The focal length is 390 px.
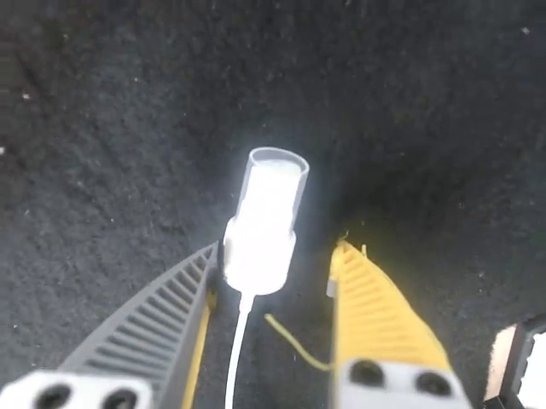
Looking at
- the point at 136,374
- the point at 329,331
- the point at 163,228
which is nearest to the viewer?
the point at 136,374

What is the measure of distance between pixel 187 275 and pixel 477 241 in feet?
0.34

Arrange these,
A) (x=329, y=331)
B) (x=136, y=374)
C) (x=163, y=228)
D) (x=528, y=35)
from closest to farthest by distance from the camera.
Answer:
(x=136, y=374) < (x=528, y=35) < (x=163, y=228) < (x=329, y=331)

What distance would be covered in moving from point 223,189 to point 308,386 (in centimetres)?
10.9

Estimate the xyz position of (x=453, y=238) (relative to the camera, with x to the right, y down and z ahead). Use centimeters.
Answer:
(6.7, 1.4, 13.8)

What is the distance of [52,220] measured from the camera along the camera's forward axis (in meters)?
0.14

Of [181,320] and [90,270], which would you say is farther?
[90,270]

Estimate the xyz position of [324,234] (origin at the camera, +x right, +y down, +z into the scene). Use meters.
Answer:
(0.022, 0.013, 0.137)

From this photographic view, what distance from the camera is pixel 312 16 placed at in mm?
103

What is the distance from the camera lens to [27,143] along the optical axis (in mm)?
122

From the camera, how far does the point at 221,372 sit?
17.5 centimetres

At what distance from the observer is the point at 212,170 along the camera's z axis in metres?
0.13

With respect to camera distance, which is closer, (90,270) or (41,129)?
(41,129)

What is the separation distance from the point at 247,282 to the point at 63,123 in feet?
0.24

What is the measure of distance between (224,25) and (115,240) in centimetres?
8.3

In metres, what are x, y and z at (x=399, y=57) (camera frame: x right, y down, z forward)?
(0.038, -0.040, 0.108)

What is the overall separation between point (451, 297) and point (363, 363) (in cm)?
8.9

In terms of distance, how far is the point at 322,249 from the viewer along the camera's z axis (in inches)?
5.53

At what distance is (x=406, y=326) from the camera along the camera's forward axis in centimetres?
9.2

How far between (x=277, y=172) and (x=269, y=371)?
0.364 feet

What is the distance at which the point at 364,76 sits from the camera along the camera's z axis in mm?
110

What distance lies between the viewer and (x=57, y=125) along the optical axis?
0.389 feet

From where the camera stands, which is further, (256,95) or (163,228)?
(163,228)
